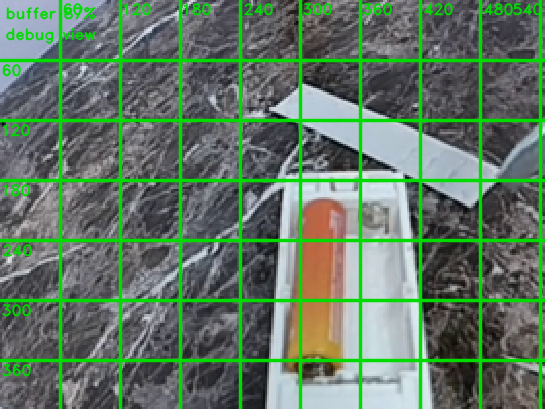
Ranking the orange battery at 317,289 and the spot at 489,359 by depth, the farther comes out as the spot at 489,359.
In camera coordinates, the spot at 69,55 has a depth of 547 mm.
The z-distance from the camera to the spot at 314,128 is 340 mm.
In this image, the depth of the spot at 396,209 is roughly 134 mm.
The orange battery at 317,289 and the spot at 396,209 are 32 mm apart.
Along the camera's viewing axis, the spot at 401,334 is 108 mm out.
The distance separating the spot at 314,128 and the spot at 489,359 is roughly 175 mm.
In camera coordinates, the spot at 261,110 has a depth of 372 mm.
